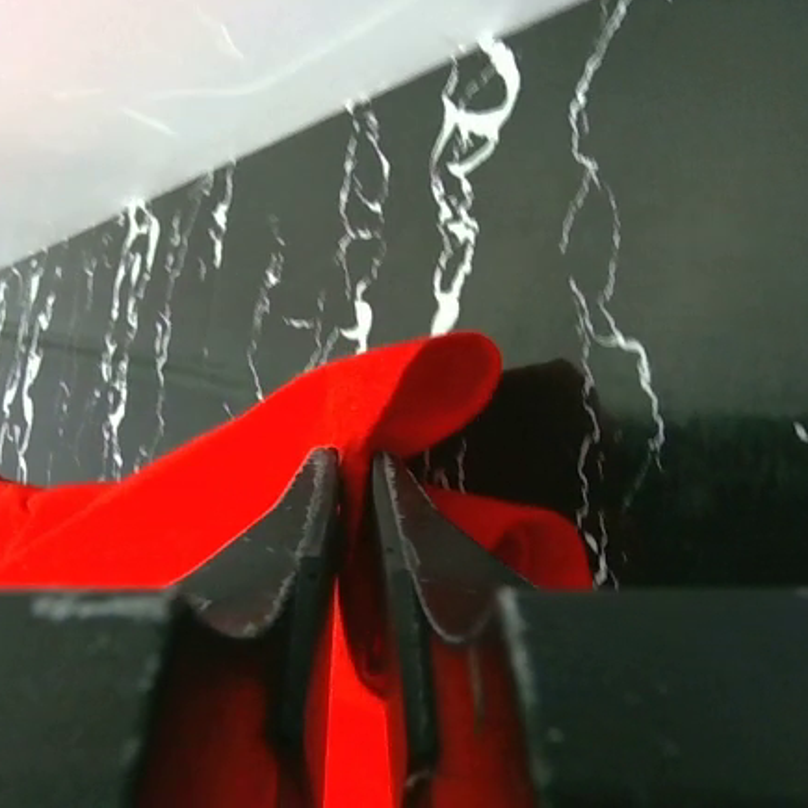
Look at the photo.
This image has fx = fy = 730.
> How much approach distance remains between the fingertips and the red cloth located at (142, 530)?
4.3 cm.
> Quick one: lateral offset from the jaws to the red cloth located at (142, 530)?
7.7 cm to the left.
